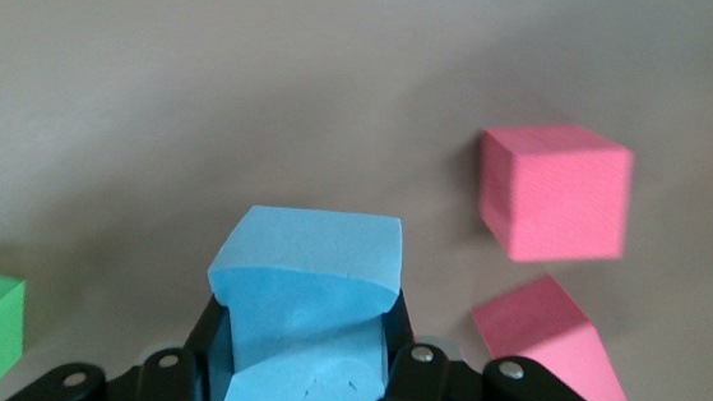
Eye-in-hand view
### Give me the range from the camera to the light blue block at pixel <305, 317>. Give it in millimetres. No need to be exact.
136 millimeters

### What's the grasp width for the red block at pixel <555, 193> (millimetres)? No need to be exact.
83 millimeters

### Please compute the straight-line distance between the light blue block at pixel <305, 317> and the red block at pixel <555, 193>. Give it in millimetres. No need to be exact.
177 millimeters

